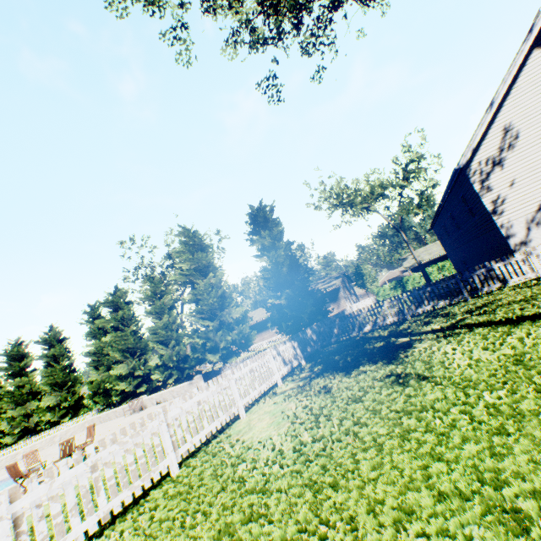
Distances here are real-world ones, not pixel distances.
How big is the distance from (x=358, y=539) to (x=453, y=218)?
75.1ft

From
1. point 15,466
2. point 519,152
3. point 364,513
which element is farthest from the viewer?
point 519,152

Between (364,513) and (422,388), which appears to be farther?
(422,388)

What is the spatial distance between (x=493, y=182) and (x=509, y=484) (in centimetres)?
1467

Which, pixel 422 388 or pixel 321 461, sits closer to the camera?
pixel 321 461

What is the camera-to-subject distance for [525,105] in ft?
40.3

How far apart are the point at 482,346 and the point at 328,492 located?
4888mm

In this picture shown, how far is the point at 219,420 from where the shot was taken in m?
7.32

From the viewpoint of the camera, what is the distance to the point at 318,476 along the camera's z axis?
3.65 m

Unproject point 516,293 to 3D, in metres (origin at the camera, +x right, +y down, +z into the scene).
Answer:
(8.75, 0.83, 9.61)

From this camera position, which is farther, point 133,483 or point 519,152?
point 519,152

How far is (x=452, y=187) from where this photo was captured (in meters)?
16.0

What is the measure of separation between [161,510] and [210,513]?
1.31 meters

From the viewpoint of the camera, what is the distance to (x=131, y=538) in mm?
3971

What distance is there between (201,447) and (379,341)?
7.70 m

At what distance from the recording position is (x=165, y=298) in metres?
26.1

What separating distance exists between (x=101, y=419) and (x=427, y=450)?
2987 cm

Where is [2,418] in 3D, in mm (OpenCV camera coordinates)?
(-36348, 20040, 36750)

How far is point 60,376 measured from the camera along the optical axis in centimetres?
2941

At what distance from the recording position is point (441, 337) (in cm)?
794

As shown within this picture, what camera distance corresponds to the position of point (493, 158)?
42.0 feet

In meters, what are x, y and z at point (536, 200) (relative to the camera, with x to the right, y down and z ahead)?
(11.88, -3.12, 12.09)

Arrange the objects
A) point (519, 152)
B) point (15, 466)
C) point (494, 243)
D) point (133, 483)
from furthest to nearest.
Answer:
point (494, 243)
point (519, 152)
point (15, 466)
point (133, 483)
